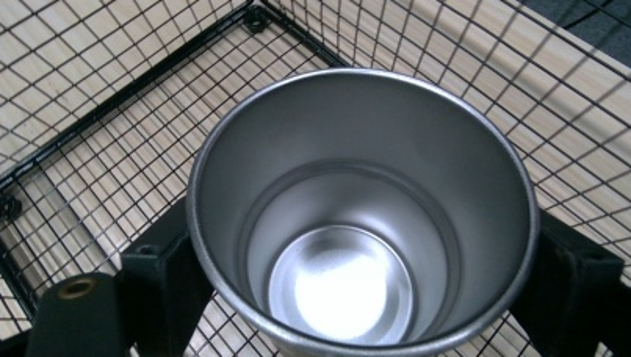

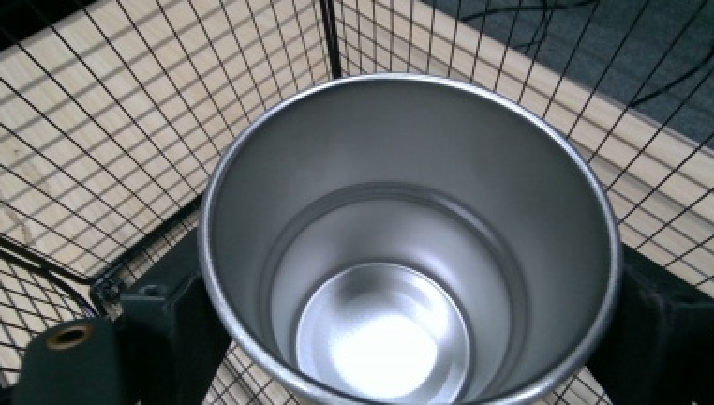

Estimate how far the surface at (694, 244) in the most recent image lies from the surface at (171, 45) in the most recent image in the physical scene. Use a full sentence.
A string stretched from the surface at (171, 45) in the most recent image to the surface at (694, 244) in the most recent image would measure 39.8 centimeters.
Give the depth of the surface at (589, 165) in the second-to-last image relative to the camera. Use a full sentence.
The surface at (589, 165) in the second-to-last image appears at a camera distance of 18.6 centimeters.
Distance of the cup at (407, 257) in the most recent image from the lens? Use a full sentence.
Seen from the camera, the cup at (407, 257) in the most recent image lies at a depth of 12.8 centimeters.
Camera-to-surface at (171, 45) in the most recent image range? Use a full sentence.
The surface at (171, 45) in the most recent image lies at roughly 34.7 centimeters from the camera.
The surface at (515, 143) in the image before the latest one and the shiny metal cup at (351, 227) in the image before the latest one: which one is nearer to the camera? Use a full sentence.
In the comparison between the surface at (515, 143) in the image before the latest one and the shiny metal cup at (351, 227) in the image before the latest one, the closer to the camera is the shiny metal cup at (351, 227) in the image before the latest one.
